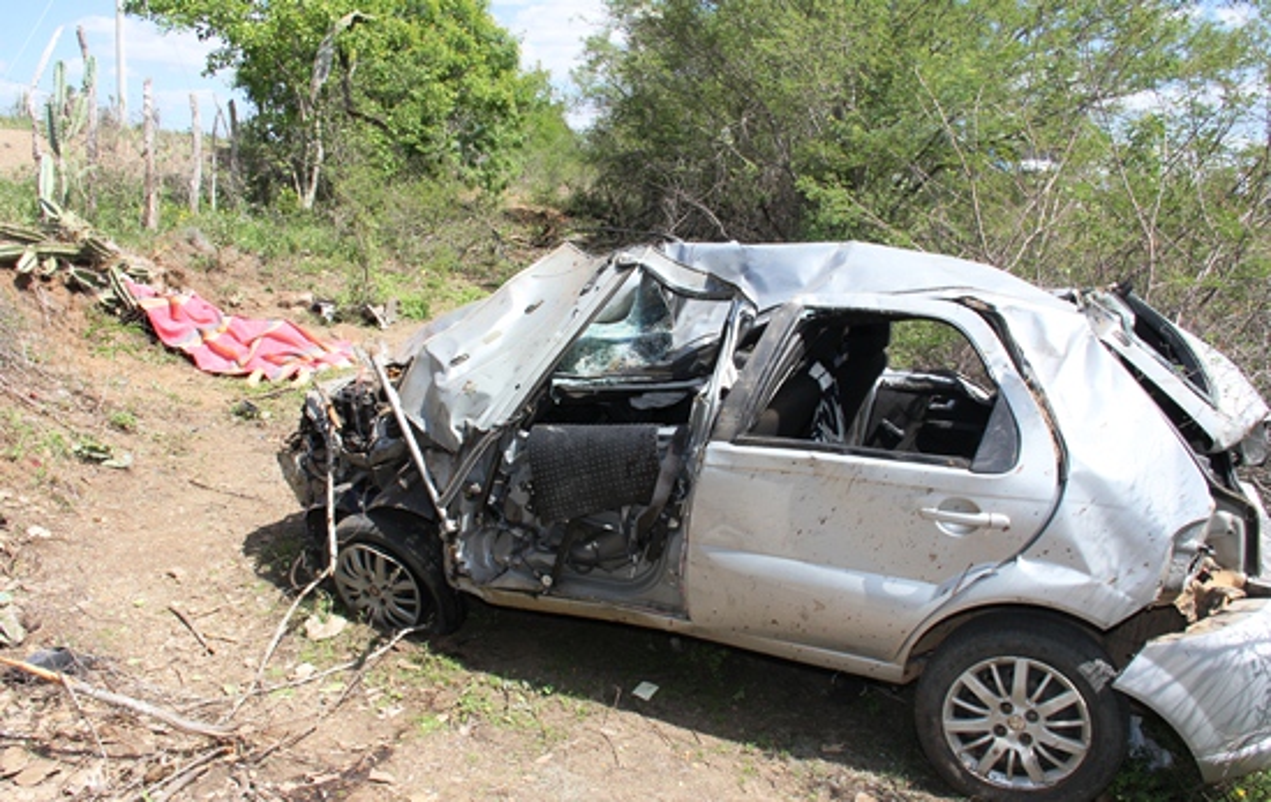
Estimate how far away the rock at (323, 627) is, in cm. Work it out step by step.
Edges: (304, 629), (348, 621)
Actual size ≈ 21.3 cm
Size in the image = √((348 - 304)² + (629 - 621)²) = 45 px
Focal length ≈ 950 px
Distance from the camera = focal length · actual size / size in the image = 950 · 21.3 / 45 = 449.7 cm
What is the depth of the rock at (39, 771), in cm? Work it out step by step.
Edges: (17, 785), (54, 761)
Actual size ≈ 15.8 cm
Size in the image = √((54 - 17)² + (785 - 761)²) = 44 px
Distance from the camera = focal length · actual size / size in the image = 950 · 15.8 / 44 = 341.1 cm
